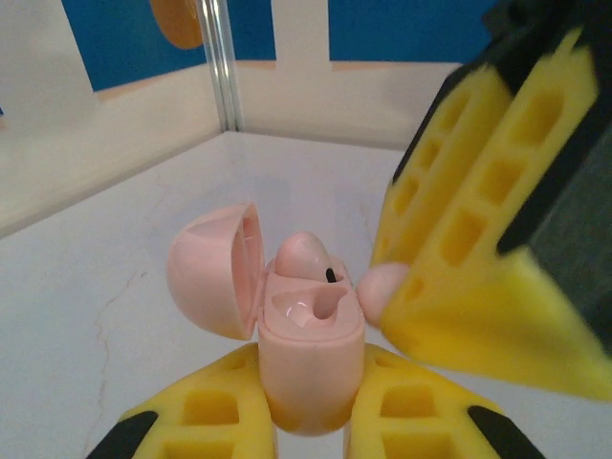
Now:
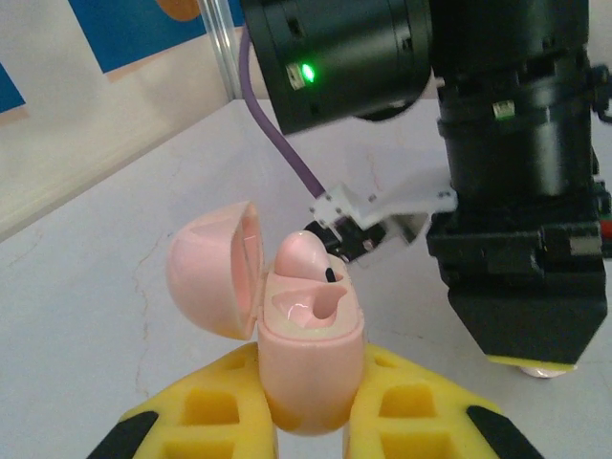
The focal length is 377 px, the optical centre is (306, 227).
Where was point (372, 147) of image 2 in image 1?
[365, 197]
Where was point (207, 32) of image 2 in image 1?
[207, 61]
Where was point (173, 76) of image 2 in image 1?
[167, 102]
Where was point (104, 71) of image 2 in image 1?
[95, 90]
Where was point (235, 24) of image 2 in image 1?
[237, 57]
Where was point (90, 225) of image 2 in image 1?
[57, 252]
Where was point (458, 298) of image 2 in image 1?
moved
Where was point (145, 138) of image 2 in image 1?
[130, 161]
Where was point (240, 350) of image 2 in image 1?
on the gripper
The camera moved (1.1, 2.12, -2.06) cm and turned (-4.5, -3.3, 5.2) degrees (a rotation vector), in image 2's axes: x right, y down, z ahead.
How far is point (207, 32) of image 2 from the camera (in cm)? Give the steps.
Same point in image 1: (207, 61)
Lens distortion: small
Corrected for the turn = (207, 61) rotated by (4.5, 3.3, -5.2) degrees = (210, 36)
Parallax in y = 36 - 32 = 4 px, too small to triangulate
Depth by eye ~ 74.5 cm
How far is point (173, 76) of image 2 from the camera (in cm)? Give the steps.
Same point in image 1: (167, 102)
Lens distortion: small
Corrected for the turn = (167, 102) rotated by (4.5, 3.3, -5.2) degrees = (176, 84)
Parallax in y = 84 - 76 = 8 px, too small to triangulate
Depth by eye ~ 69.1 cm
